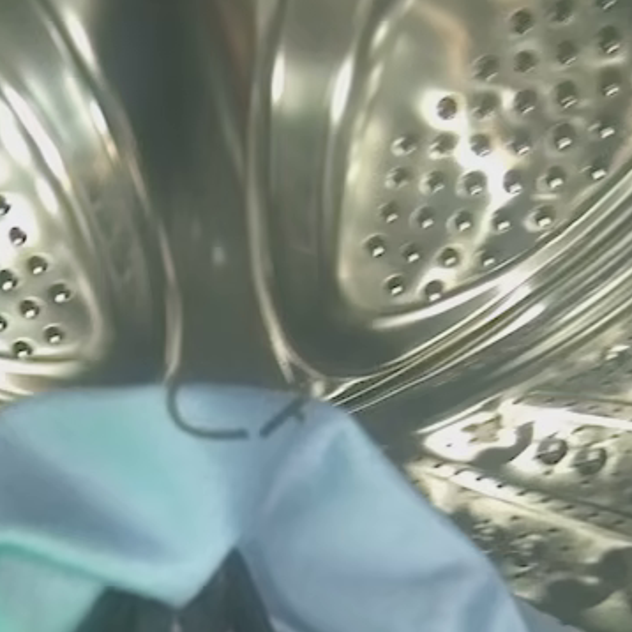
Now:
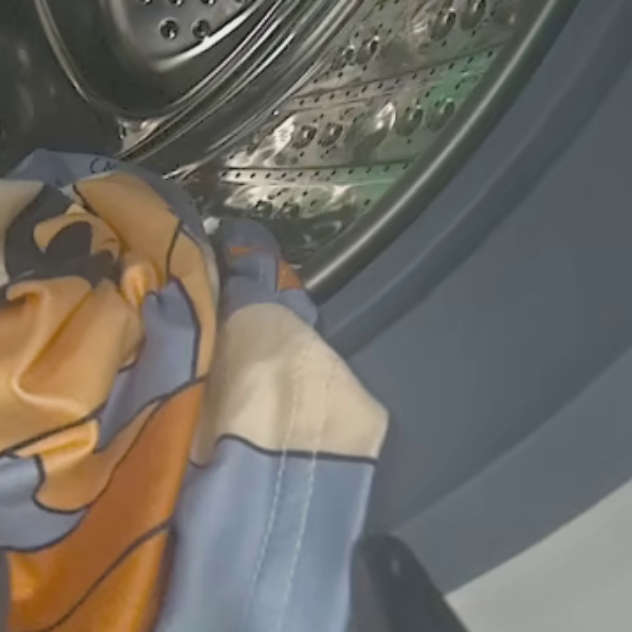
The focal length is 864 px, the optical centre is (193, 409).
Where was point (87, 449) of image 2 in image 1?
out of view
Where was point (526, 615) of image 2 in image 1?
out of view
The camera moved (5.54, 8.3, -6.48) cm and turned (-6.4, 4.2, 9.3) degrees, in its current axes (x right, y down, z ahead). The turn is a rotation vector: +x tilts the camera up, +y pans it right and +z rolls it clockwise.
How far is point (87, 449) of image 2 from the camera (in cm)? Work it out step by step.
Same point in image 1: out of view, so can't triangulate
Depth ≈ 14.3 cm
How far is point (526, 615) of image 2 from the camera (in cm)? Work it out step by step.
Same point in image 1: out of view, so can't triangulate
Depth ≈ 16.4 cm
